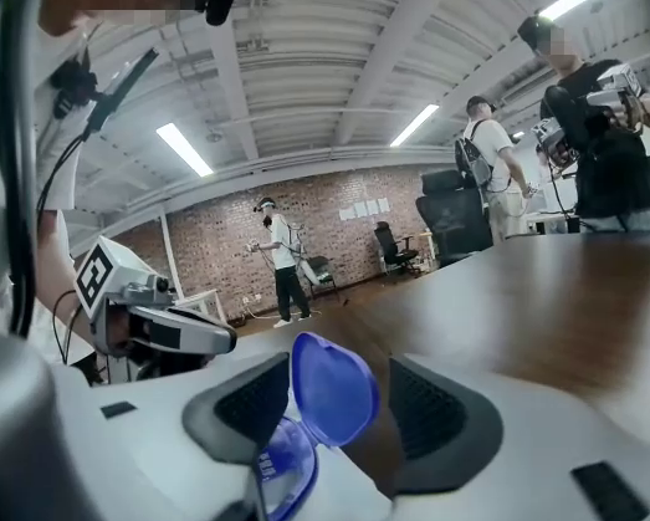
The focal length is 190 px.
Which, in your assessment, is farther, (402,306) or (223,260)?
(223,260)

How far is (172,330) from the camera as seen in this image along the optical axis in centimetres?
14.7

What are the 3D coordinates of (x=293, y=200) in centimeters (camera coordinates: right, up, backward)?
(-60.0, 114.6, -351.9)

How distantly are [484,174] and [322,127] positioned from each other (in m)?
2.781

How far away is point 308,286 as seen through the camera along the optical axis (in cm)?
350.4

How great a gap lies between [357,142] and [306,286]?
3187 millimetres

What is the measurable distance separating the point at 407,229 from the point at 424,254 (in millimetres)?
711

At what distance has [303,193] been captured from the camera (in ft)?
11.658

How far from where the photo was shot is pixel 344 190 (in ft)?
12.131

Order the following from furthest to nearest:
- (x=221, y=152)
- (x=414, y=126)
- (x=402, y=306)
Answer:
1. (x=221, y=152)
2. (x=414, y=126)
3. (x=402, y=306)

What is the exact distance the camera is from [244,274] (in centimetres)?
333.3

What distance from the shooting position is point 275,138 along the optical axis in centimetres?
293.7

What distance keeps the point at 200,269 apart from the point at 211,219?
0.946m

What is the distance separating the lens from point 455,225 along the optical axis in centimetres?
105.9

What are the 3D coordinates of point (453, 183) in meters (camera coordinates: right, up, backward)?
(0.912, 0.560, -1.134)

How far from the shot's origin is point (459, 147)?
1.167 meters

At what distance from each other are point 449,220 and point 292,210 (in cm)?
291.1

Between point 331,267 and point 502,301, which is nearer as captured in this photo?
point 502,301

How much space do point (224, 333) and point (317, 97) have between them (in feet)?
10.099

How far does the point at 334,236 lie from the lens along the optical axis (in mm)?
3653

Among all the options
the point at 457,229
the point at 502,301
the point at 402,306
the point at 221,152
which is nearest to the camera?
the point at 502,301

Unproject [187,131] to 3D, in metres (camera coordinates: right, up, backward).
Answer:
(-1.923, 1.788, -1.998)

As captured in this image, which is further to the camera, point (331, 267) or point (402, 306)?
point (331, 267)
